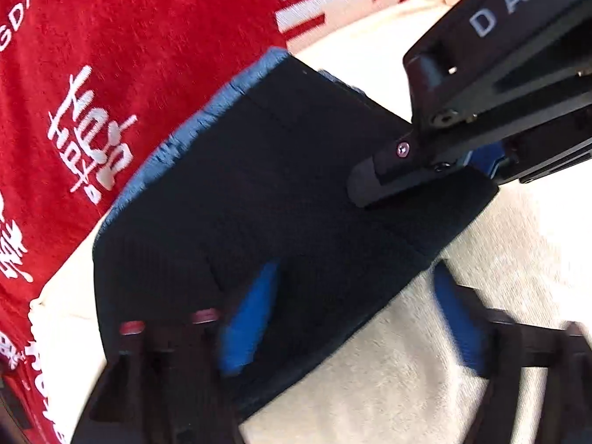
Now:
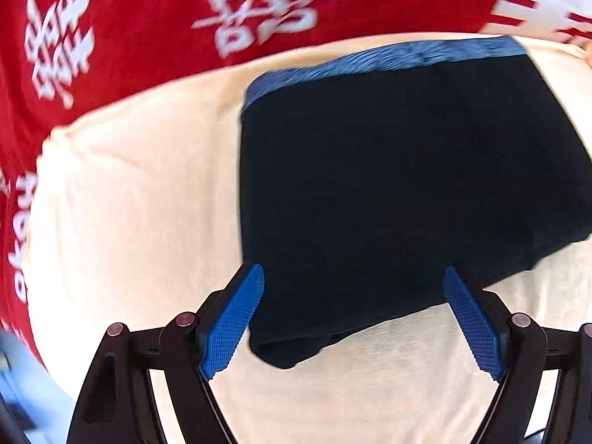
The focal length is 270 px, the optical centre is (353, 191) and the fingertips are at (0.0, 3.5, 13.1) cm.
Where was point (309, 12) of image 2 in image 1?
[123, 146]
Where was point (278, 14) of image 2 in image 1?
[102, 162]
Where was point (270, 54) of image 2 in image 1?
[121, 191]
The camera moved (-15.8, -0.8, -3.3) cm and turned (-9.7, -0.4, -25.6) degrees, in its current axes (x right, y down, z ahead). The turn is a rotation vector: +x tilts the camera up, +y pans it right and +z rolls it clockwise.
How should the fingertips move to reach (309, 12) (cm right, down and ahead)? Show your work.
In image 1: (123, 146)
Lens distortion: too large to triangulate
Depth by eye ≈ 23.5 cm
Right of the camera ≈ -4.6 cm
Down from the camera ≈ -18.7 cm
Offset = (right, down, depth) - fingertips = (-4.6, -18.7, 23.5) - (0.0, 3.5, 13.1) = (-4.6, -22.2, 10.4) cm
Is that point where the fingertips would close? no
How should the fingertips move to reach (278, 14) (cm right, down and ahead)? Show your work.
In image 1: (102, 162)
Lens distortion: too large to triangulate
Depth by eye ≈ 23.0 cm
Right of the camera ≈ -7.8 cm
Down from the camera ≈ -18.4 cm
Offset = (right, down, depth) - fingertips = (-7.8, -18.4, 23.0) - (0.0, 3.5, 13.1) = (-7.8, -21.9, 9.9) cm
Is that point where the fingertips would close? no
